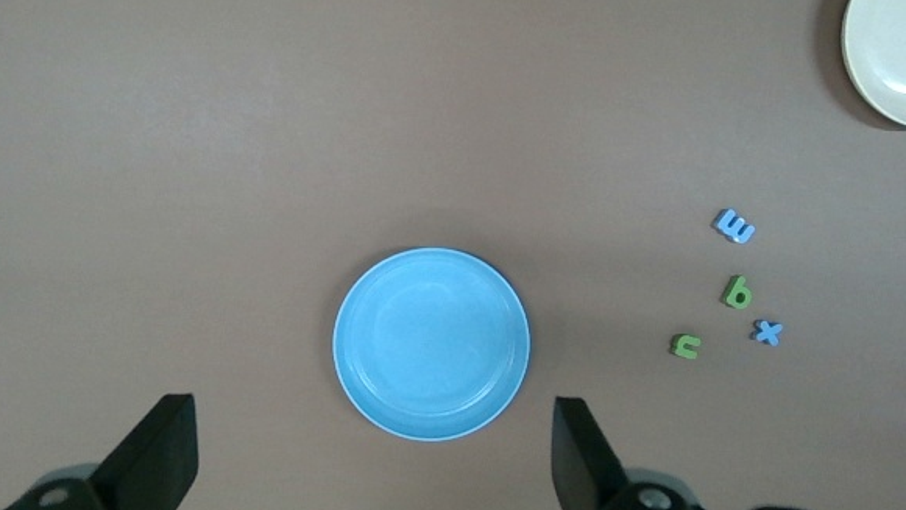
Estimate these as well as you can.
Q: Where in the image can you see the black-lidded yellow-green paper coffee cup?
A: no black-lidded yellow-green paper coffee cup in this image
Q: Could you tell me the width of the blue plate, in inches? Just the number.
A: 7.9
